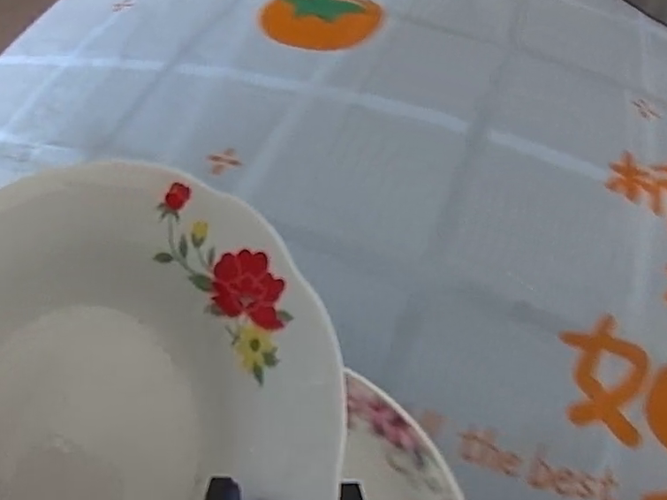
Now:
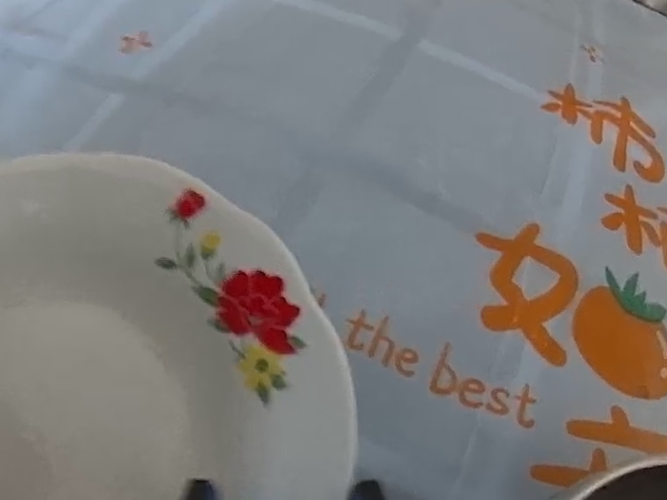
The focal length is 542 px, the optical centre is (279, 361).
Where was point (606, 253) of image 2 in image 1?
out of view
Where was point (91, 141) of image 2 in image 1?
hidden
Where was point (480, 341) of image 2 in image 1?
[568, 437]
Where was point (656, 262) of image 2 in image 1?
out of view
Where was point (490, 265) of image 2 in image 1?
[573, 364]
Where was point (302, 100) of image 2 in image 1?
[394, 217]
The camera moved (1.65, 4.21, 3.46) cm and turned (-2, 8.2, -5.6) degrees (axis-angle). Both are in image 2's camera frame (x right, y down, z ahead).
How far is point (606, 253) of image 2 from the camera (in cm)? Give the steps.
Same point in image 1: out of view, so can't triangulate
Depth ~ 20.2 cm
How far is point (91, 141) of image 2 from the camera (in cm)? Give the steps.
Same point in image 1: hidden, so can't triangulate
Depth ~ 21.3 cm
